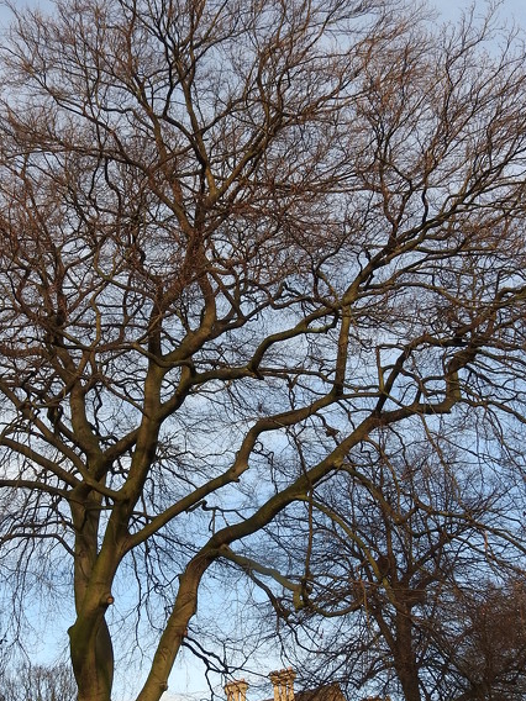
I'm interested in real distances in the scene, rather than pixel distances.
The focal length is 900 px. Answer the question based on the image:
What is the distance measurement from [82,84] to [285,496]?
20.5 ft

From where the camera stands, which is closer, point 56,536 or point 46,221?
point 46,221

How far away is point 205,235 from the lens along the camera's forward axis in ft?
35.6

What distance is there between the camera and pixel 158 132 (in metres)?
12.5

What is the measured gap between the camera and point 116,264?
37.9 ft

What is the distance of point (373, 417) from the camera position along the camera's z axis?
1257cm

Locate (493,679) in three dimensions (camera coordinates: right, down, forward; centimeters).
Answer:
(354, 506, 1363)

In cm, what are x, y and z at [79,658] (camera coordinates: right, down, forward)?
(-243, 409, 1152)

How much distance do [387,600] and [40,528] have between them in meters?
5.68

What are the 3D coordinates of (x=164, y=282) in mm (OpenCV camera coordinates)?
(-1199, -825, 10986)

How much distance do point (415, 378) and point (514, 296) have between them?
177 cm

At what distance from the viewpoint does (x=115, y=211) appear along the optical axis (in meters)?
11.8

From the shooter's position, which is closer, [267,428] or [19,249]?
[19,249]

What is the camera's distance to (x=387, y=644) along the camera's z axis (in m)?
12.6

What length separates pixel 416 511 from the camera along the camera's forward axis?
1234 centimetres

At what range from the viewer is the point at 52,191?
459 inches

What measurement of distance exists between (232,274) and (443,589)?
4.62 meters

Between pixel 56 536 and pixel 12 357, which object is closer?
pixel 12 357

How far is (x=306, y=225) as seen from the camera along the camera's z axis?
1085 centimetres

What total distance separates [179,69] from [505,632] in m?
9.00

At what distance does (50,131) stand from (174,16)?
2209 mm
